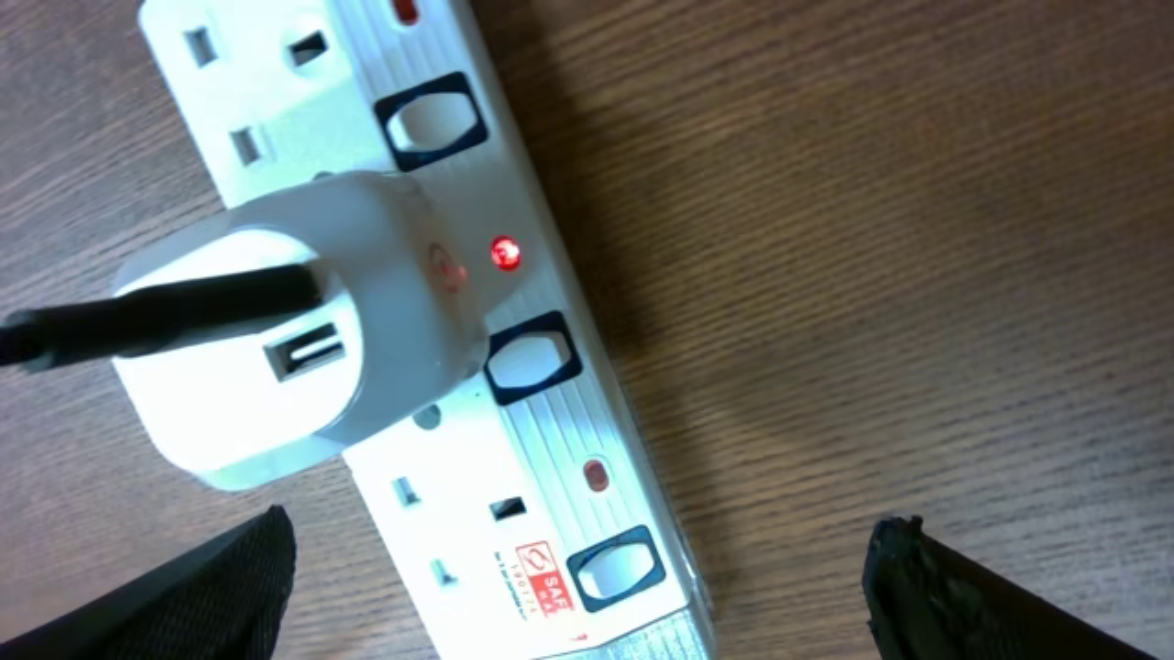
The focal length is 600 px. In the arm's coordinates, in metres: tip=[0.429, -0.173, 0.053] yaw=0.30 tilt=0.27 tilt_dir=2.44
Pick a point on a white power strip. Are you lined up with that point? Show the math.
White power strip: at (551, 477)
Going straight down, the gripper lands at: (608, 447)
Error right in the picture ≈ -0.013 m
Error up in the picture ≈ -0.007 m
Picture right, in the arm's axes = (cos(yaw), sin(yaw)) = (cos(0.30), sin(0.30)) = (0.955, 0.296)
Picture up, in the arm's axes = (-sin(yaw), cos(yaw)) = (-0.296, 0.955)
Move = error right × picture right + error up × picture up = -0.013 × (0.955, 0.296) + (-0.007) × (-0.296, 0.955) = (-0.010, -0.011) m
New position = tip + move = (0.429, -0.173) + (-0.010, -0.011) = (0.419, -0.184) m
Length of the move = √((-0.010)² + (-0.011)²) = 0.015 m
Lined up (within 0.02 m)? 0.015 < 0.02, so yes
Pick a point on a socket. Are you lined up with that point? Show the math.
Socket: at (587, 613)
Going straight down, the gripper lands at: (608, 447)
Error right in the picture ≈ -0.004 m
Error up in the picture ≈ -0.040 m
Picture right, in the arm's axes = (cos(yaw), sin(yaw)) = (cos(0.30), sin(0.30)) = (0.955, 0.296)
Picture up, in the arm's axes = (-sin(yaw), cos(yaw)) = (-0.296, 0.955)
Move = error right × picture right + error up × picture up = -0.004 × (0.955, 0.296) + (-0.040) × (-0.296, 0.955) = (0.008, -0.039) m
New position = tip + move = (0.429, -0.173) + (0.008, -0.039) = (0.437, -0.212) m
Length of the move = √(0.008² + (-0.039)²) = 0.040 m
Lined up (within 0.02 m)? 0.040 ≥ 0.02, so no
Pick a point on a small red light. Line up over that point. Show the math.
Small red light: at (503, 253)
Going straight down, the gripper lands at: (608, 447)
Error right in the picture ≈ -0.023 m
Error up in the picture ≈ 0.043 m
Picture right, in the arm's axes = (cos(yaw), sin(yaw)) = (cos(0.30), sin(0.30)) = (0.955, 0.296)
Picture up, in the arm's axes = (-sin(yaw), cos(yaw)) = (-0.296, 0.955)
Move = error right × picture right + error up × picture up = -0.023 × (0.955, 0.296) + 0.043 × (-0.296, 0.955) = (-0.035, 0.034) m
New position = tip + move = (0.429, -0.173) + (-0.035, 0.034) = (0.394, -0.139) m
Length of the move = √((-0.035)² + 0.034²) = 0.049 m
Lined up to begin with (within 0.02 m)? 0.049 ≥ 0.02, so no
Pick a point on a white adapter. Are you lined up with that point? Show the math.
White adapter: at (294, 349)
Going straight down, the gripper lands at: (608, 447)
Error right in the picture ≈ -0.050 m
Error up in the picture ≈ 0.029 m
Picture right, in the arm's axes = (cos(yaw), sin(yaw)) = (cos(0.30), sin(0.30)) = (0.955, 0.296)
Picture up, in the arm's axes = (-sin(yaw), cos(yaw)) = (-0.296, 0.955)
Move = error right × picture right + error up × picture up = -0.050 × (0.955, 0.296) + 0.029 × (-0.296, 0.955) = (-0.056, 0.013) m
New position = tip + move = (0.429, -0.173) + (-0.056, 0.013) = (0.373, -0.160) m
Length of the move = √((-0.056)² + 0.013²) = 0.057 m
Lined up (within 0.02 m)? 0.057 ≥ 0.02, so no
